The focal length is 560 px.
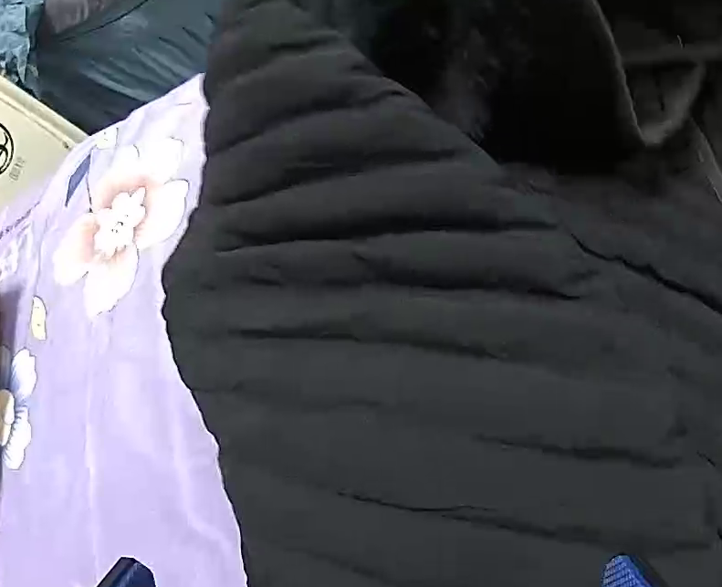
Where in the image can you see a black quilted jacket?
[519,421]

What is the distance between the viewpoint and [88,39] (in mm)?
1180

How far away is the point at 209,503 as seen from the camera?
295 millimetres

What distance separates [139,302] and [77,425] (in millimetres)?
104

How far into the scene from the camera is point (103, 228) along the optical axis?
45.5 centimetres

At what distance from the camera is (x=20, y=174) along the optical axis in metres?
1.087

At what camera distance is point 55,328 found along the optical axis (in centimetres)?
43.7

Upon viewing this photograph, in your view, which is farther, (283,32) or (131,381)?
(131,381)

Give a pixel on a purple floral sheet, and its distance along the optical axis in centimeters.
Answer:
(127, 439), 34.5 centimeters

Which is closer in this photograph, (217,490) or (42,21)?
(217,490)

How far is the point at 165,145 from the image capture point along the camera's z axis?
462mm

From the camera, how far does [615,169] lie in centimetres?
24.8

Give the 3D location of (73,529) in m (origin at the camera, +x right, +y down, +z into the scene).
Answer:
(-0.209, 0.160, 0.339)

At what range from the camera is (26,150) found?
1.089 m

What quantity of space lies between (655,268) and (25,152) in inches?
50.36

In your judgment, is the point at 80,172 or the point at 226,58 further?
the point at 80,172

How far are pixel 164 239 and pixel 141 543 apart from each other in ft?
0.718

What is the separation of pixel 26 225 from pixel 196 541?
42.8 cm

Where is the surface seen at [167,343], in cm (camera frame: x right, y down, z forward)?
(-12.9, 3.0, 36.0)
